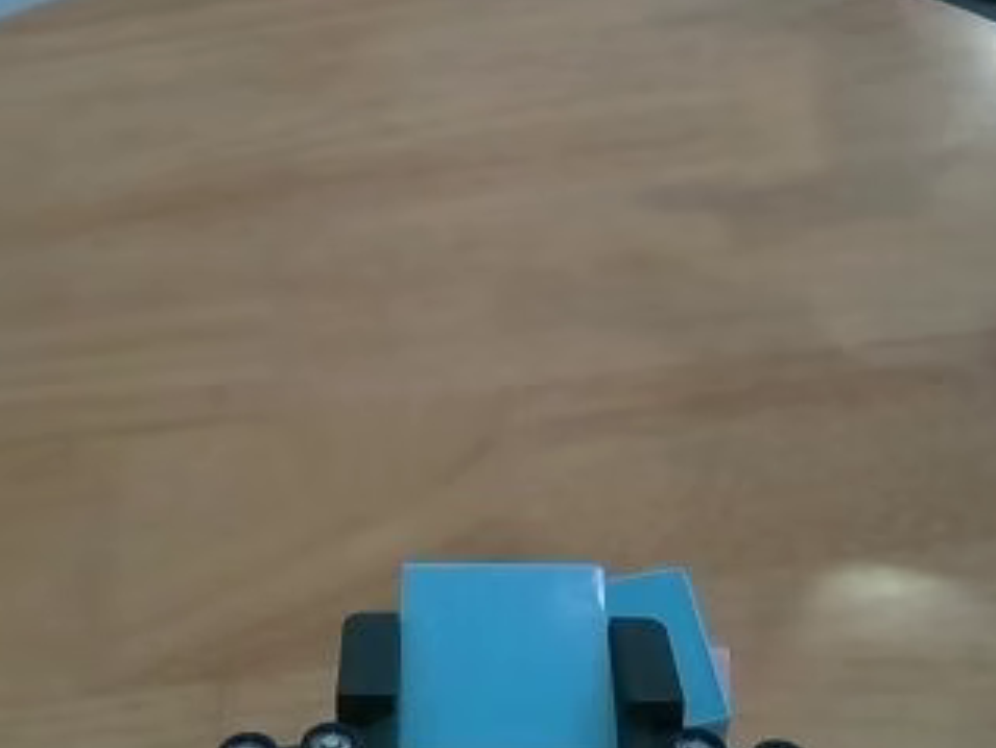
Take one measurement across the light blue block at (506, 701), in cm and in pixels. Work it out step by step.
Real span: about 2.8 cm
Edges: (402, 701), (612, 701)
Span in pixels = 612 - 402 = 210 px
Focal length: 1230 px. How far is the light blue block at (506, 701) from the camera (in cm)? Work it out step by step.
Distance from the camera = focal length * real span / span in pixels = 1230 * 2.8 / 210 = 16.4 cm
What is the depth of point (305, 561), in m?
0.31
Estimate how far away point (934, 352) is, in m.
0.32
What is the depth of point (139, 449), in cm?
33.5
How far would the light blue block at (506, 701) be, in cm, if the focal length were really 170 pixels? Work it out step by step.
Distance from the camera = focal length * real span / span in pixels = 170 * 2.8 / 210 = 2.3 cm
